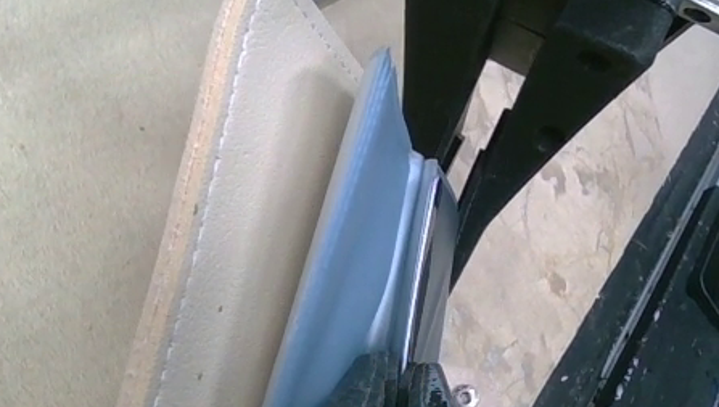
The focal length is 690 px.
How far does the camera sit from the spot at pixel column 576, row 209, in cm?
36.9
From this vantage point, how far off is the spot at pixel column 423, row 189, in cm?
14.9
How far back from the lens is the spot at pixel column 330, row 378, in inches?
4.9
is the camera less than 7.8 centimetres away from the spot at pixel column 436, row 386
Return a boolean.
False
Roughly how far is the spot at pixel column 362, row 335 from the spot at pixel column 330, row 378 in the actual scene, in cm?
1.4
